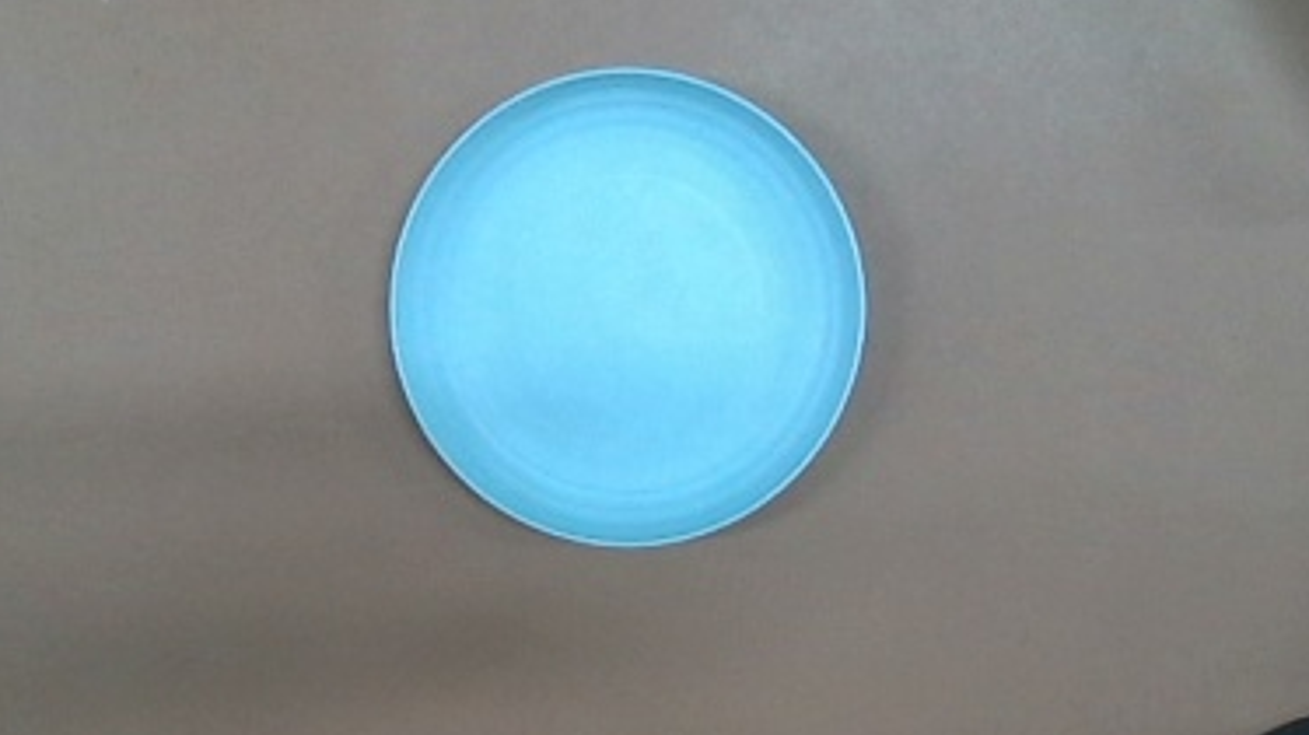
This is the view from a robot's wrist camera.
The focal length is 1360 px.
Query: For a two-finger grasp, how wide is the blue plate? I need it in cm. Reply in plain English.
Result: 20.3 cm wide.
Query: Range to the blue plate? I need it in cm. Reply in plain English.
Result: 58.9 cm, roughly.
